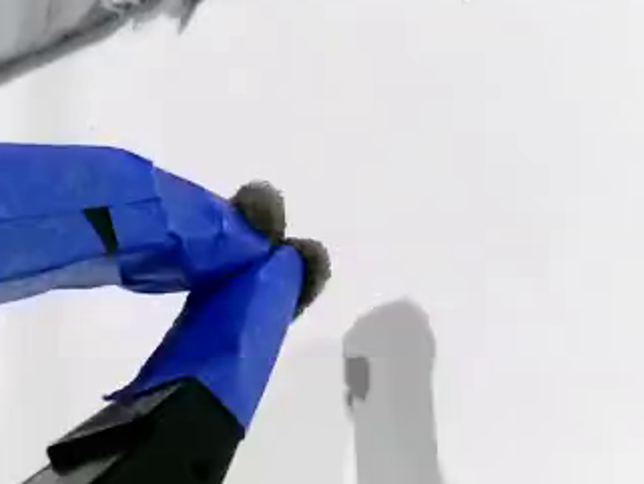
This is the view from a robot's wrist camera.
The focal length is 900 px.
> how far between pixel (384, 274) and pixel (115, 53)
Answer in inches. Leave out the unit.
5.5
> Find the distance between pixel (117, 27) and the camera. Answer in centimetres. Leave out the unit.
26.8
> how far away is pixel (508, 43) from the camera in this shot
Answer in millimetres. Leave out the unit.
152
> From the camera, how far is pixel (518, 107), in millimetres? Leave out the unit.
148
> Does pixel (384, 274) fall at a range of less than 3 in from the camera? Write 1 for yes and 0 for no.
0
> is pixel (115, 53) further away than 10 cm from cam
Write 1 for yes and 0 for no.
1
